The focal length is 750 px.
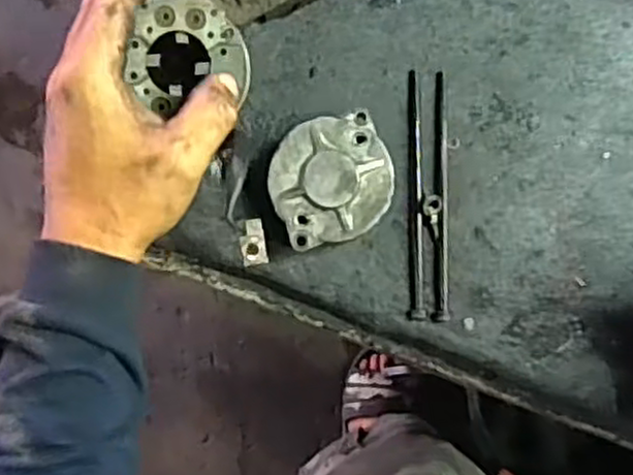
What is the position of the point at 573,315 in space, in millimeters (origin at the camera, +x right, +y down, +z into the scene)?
(173, 53, 516)

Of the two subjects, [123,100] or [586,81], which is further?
[586,81]

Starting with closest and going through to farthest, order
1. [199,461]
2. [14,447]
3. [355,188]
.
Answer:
[14,447] → [355,188] → [199,461]

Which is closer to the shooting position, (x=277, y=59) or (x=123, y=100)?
(x=123, y=100)

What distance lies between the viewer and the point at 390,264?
51.8 centimetres

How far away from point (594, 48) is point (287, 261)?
248 mm

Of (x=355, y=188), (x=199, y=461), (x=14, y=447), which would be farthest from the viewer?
(x=199, y=461)

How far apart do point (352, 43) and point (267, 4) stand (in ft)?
0.21

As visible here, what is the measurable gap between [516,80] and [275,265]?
0.21 meters

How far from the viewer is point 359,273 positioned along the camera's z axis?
0.52m

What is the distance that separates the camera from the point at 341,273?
1.695ft

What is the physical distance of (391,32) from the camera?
514 mm

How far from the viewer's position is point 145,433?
1.30 m

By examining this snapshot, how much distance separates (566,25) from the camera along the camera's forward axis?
1.674ft

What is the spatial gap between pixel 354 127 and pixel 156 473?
100.2cm

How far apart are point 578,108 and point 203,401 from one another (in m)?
0.97

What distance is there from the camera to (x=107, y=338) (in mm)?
364

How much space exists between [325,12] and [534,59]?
14.3 cm

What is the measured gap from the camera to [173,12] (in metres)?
0.40

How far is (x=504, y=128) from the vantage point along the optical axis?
51.7cm

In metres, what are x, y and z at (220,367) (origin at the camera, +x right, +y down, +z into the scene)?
(-0.171, 0.230, 1.327)

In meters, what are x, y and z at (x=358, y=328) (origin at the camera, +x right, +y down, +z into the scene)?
(0.030, 0.065, 0.537)

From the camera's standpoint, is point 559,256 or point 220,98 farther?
point 559,256
